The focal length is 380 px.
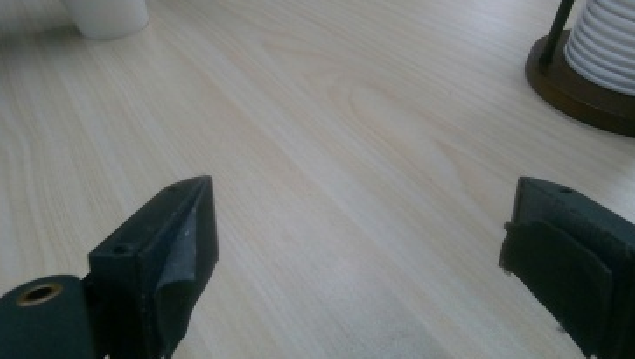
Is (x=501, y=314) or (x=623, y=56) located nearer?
(x=501, y=314)

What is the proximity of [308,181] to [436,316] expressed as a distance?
83 mm

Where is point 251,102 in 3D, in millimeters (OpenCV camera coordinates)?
(-40, -47, 232)

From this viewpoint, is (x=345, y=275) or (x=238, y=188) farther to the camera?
(x=238, y=188)

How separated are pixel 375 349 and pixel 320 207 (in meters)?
0.066

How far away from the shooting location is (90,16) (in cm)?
28.1

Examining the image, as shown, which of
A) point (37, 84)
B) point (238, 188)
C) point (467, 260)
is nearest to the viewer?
point (467, 260)

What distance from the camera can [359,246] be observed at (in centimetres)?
16.0

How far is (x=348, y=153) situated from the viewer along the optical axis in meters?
0.199

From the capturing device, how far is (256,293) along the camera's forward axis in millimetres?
148

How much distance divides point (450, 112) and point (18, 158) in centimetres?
23.9

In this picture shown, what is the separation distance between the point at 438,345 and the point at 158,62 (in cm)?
25.0

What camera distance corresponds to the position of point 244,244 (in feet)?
0.536

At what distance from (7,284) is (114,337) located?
0.405ft

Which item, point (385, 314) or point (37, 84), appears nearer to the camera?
point (385, 314)

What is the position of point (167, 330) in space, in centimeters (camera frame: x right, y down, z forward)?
(-2.7, 2.8, 7.1)

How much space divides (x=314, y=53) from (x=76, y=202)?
17.5 centimetres

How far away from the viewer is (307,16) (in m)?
0.312

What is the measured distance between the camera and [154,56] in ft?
0.901

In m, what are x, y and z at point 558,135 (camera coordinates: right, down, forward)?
(0.131, -0.024, 0.202)

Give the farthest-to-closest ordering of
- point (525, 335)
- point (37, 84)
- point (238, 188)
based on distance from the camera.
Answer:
point (37, 84) > point (238, 188) > point (525, 335)

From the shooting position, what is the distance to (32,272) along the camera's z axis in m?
0.157

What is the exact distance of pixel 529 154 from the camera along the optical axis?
193 millimetres
